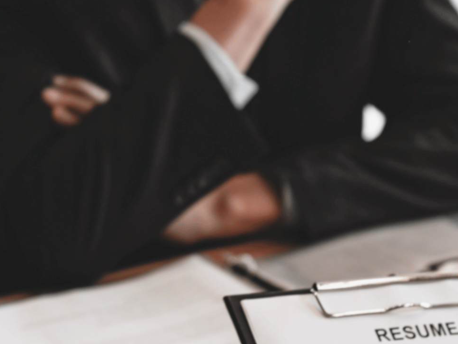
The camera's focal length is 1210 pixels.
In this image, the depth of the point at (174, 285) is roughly 0.94m.
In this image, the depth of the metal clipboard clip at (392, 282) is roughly 0.77m.
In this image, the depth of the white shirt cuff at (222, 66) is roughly 1.04m.
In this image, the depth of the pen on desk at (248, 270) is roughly 0.97m.
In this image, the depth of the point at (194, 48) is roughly 1.04m.
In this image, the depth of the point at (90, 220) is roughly 1.01m.
